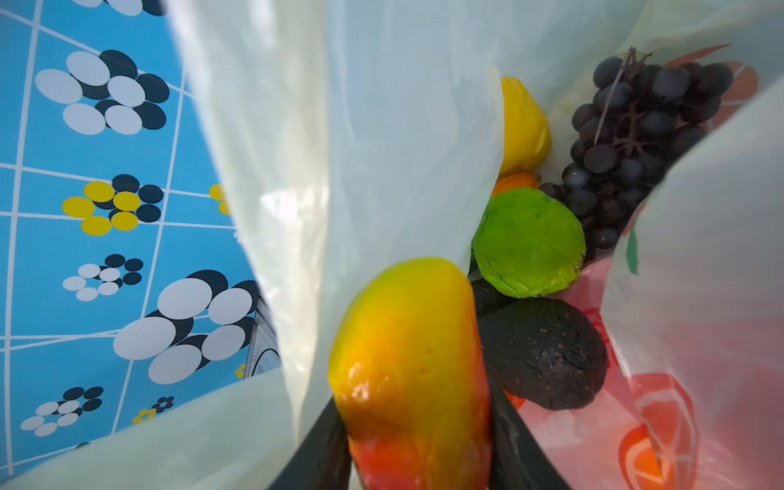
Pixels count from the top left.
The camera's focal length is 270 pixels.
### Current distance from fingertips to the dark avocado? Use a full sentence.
The dark avocado sits 99 mm from the gripper's fingertips.

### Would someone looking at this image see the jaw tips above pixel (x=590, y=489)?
Yes.

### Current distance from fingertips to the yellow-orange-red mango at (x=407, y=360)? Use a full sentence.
The yellow-orange-red mango at (x=407, y=360) sits 33 mm from the gripper's fingertips.

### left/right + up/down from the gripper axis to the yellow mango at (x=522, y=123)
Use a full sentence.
In the end effector's frame, pointing the fingers straight at the yellow mango at (x=522, y=123) calls for a shift of 82 mm right and 68 mm up.

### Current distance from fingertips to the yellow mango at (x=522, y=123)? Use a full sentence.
The yellow mango at (x=522, y=123) sits 187 mm from the gripper's fingertips.

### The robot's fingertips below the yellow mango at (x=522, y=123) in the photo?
Yes.

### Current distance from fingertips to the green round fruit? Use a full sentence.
The green round fruit sits 112 mm from the gripper's fingertips.

